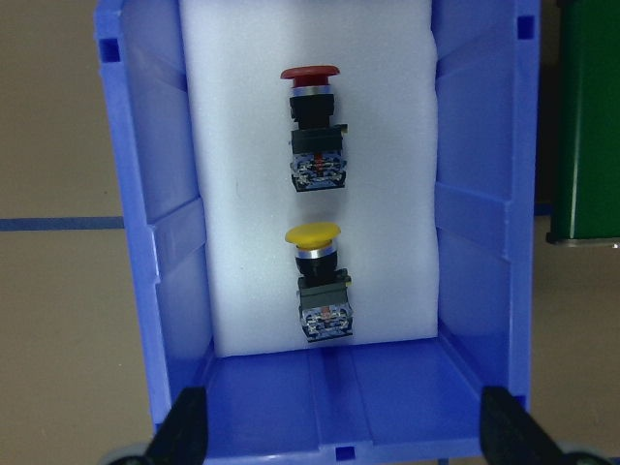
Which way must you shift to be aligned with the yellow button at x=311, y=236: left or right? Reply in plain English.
In this image, the yellow button at x=311, y=236 sits on the gripper's left.
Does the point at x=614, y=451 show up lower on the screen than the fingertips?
Yes.
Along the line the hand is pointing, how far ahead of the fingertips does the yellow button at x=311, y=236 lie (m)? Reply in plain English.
Counting only the direction the gripper points, the yellow button at x=311, y=236 is ahead of the jaw tips by 0.143 m.
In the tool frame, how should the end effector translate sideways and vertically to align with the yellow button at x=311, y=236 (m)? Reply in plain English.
To line the gripper up with the yellow button at x=311, y=236 in its own frame, it should move 0.014 m left and 0.040 m up.
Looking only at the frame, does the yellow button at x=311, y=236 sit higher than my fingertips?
Yes.
